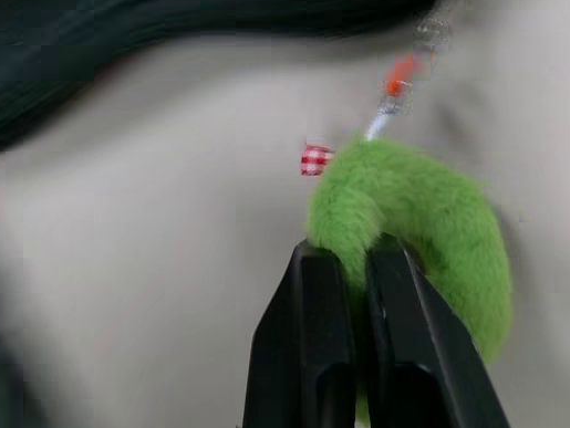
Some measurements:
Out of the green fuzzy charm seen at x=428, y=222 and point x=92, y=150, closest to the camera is the green fuzzy charm seen at x=428, y=222.
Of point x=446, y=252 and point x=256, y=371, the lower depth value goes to point x=256, y=371.
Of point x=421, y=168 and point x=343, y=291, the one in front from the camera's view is point x=343, y=291.
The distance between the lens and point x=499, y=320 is 0.09m.
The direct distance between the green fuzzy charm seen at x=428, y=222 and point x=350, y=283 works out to 0.03m.
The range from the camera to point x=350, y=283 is 0.08m.
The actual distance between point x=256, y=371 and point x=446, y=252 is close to 0.05m.
